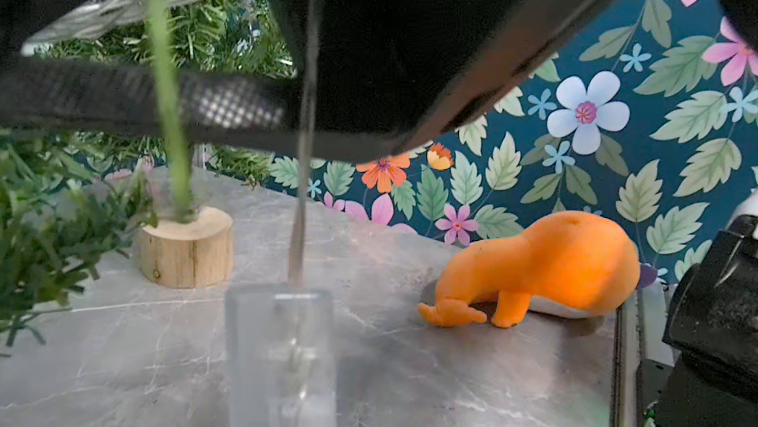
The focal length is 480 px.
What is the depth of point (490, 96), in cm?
8.5
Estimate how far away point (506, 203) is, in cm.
67.6
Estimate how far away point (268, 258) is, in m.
0.570
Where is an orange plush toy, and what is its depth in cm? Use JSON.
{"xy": [566, 265], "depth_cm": 46.8}
